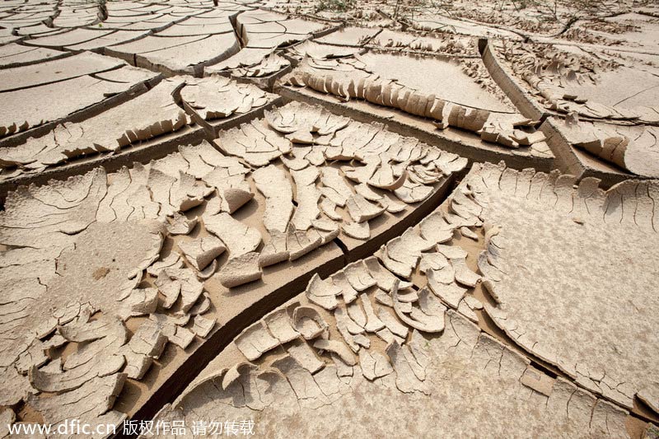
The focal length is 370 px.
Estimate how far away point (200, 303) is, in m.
0.56
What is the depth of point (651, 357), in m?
0.54
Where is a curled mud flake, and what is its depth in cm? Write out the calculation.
Position in the image: (84, 403)
Opposite edges: (38, 411), (118, 395)
Apparent size = sqrt((118 - 38)^2 + (411 - 395)^2) = 82 px
True size ≈ 10.0 cm
Distance from the camera = focal length * true size / apparent size = 370 * 10.0 / 82 = 45.1 cm
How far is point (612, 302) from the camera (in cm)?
60.8
